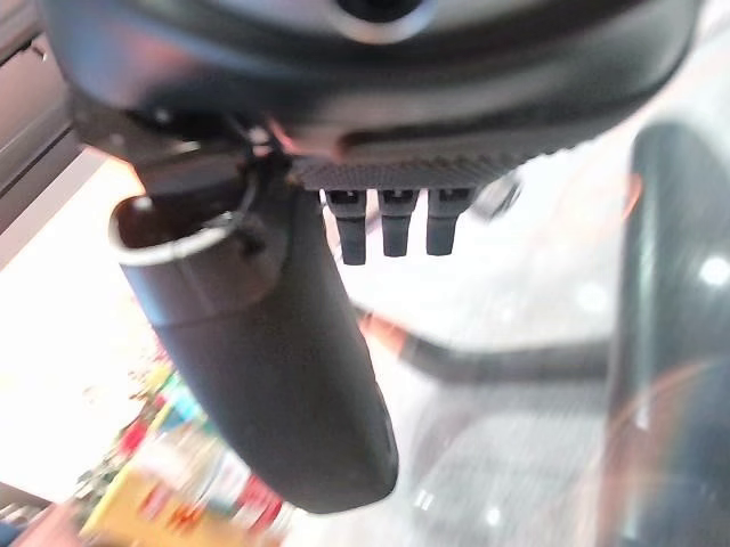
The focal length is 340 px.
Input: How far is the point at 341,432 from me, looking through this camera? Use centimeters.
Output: 7.6
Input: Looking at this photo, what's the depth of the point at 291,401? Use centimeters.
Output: 6.6
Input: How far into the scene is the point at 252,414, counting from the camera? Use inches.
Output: 2.6
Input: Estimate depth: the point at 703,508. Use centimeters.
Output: 13.1
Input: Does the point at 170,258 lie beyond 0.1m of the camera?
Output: No
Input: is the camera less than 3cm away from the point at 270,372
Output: No
